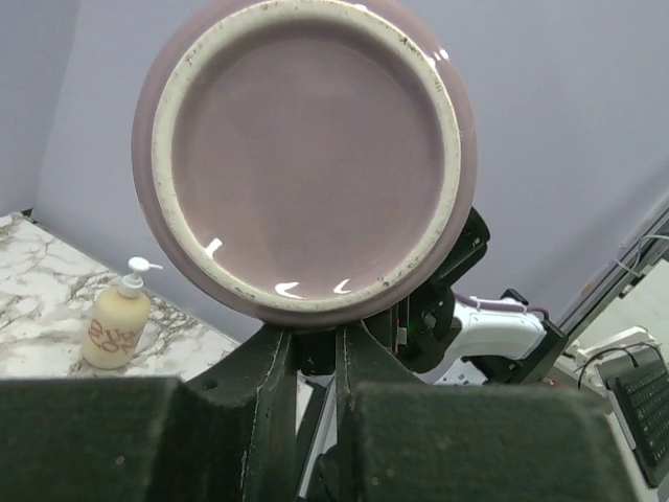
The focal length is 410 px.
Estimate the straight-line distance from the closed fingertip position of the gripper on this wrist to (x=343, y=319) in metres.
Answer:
0.043

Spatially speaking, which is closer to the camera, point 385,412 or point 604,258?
point 385,412

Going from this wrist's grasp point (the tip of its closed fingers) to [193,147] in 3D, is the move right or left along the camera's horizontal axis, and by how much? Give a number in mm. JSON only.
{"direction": "left", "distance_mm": 27}

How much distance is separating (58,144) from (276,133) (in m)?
0.929

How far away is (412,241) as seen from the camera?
0.337ft

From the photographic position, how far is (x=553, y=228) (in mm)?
713

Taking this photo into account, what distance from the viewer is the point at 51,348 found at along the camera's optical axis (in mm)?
622

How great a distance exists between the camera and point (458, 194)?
0.333 feet

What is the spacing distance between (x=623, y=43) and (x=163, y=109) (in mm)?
738

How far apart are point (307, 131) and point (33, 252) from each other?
2.869 feet

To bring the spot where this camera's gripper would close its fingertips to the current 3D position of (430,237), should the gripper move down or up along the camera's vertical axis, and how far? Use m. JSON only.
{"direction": "up", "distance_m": 0.023}

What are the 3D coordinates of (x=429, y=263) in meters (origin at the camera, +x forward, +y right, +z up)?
(0.104, 0.023, -0.002)

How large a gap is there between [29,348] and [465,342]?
0.622m

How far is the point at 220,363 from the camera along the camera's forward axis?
8.7cm

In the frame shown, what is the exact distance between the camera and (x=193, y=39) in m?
0.089

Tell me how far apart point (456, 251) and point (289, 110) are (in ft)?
0.781

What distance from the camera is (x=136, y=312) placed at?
0.609 metres

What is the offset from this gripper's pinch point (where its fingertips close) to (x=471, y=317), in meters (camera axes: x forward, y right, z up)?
(0.258, 0.141, -0.042)

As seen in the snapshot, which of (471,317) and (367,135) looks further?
(471,317)

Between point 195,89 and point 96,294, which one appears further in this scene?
point 96,294

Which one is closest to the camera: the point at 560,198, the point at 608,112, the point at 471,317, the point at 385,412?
the point at 385,412

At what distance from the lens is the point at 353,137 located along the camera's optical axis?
0.322 ft

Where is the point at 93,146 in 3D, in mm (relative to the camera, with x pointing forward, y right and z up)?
(808, -486, 217)

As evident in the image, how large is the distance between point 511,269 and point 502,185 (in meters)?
0.159

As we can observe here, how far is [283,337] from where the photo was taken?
0.343 ft

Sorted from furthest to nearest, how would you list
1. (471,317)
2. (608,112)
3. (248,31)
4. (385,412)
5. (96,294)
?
(96,294)
(608,112)
(471,317)
(248,31)
(385,412)

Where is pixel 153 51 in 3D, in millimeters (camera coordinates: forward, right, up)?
(720, -327, 363)
